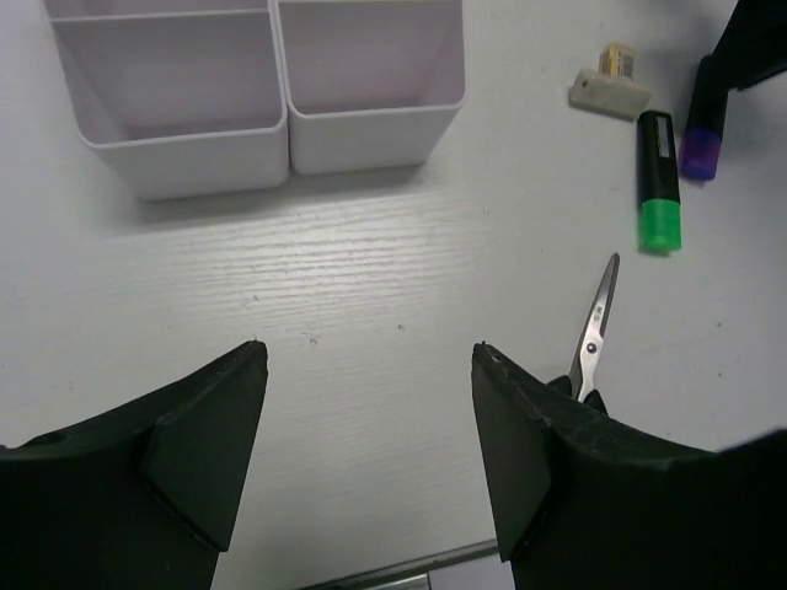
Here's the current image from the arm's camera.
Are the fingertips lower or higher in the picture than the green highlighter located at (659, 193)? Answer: lower
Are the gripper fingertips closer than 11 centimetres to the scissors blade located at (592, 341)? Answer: no
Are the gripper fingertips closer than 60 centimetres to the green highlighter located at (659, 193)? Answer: yes
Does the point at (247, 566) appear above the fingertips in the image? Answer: no
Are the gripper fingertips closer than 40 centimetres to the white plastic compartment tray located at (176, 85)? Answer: yes
